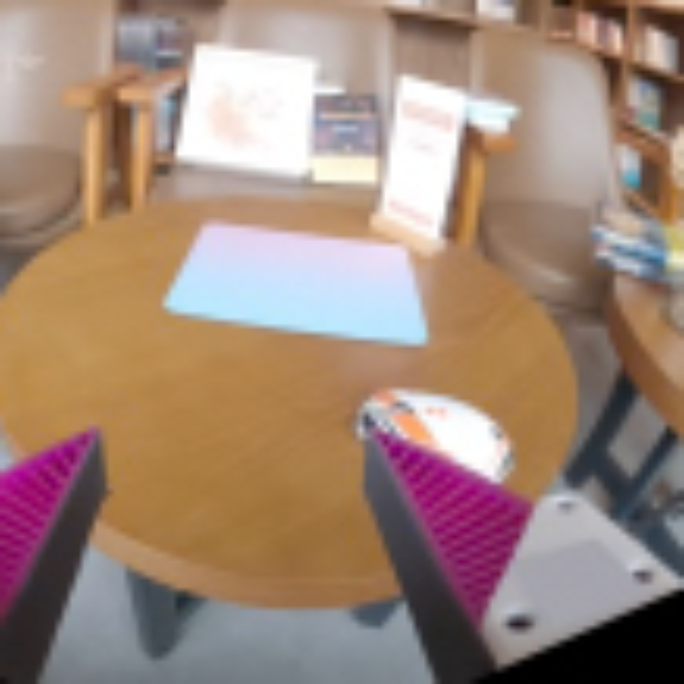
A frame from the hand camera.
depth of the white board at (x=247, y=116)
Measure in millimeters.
The camera is 1128 millimeters from the white board at (x=247, y=116).

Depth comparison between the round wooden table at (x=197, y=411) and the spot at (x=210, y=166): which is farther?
The spot at (x=210, y=166) is the more distant one.

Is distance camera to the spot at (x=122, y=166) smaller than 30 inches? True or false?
false

